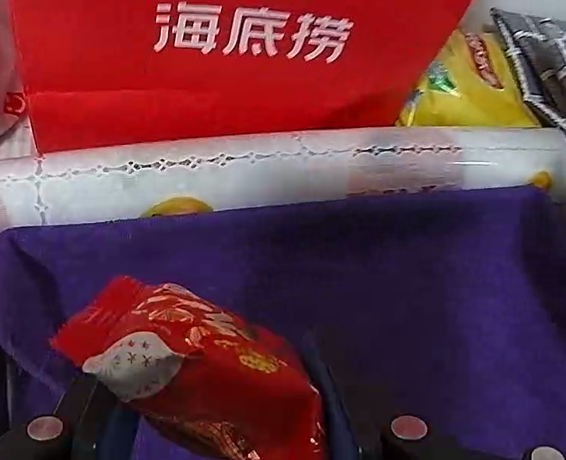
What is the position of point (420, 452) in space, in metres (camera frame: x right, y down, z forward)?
(0.024, 0.037, 0.071)

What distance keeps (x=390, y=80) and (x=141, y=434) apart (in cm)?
22.3

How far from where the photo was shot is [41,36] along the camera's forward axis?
0.18m

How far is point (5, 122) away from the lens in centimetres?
24.7

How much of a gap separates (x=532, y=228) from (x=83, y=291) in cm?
27.1

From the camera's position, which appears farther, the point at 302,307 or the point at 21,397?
the point at 302,307

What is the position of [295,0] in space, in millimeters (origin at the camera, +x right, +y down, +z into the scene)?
(8, -105, 202)

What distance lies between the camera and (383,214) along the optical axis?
0.25 meters

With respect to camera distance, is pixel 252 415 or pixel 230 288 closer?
pixel 252 415

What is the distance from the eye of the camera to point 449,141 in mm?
268

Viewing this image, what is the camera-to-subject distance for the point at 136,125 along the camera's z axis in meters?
0.24

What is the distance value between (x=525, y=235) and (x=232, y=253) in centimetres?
19.3

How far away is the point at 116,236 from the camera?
202mm

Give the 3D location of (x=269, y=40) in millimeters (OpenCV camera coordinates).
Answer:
(-5, -91, 219)

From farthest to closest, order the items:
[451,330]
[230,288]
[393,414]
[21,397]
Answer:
[451,330]
[230,288]
[21,397]
[393,414]

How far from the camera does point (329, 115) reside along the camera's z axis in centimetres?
27.2

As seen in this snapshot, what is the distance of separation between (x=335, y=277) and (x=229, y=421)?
163mm

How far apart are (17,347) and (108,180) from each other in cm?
8.1

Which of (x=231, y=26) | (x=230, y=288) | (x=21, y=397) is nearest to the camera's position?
(x=21, y=397)

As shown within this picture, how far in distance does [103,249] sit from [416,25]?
0.19 meters

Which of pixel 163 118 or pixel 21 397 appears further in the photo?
pixel 163 118

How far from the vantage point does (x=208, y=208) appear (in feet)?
0.71

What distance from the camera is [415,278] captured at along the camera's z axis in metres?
0.26
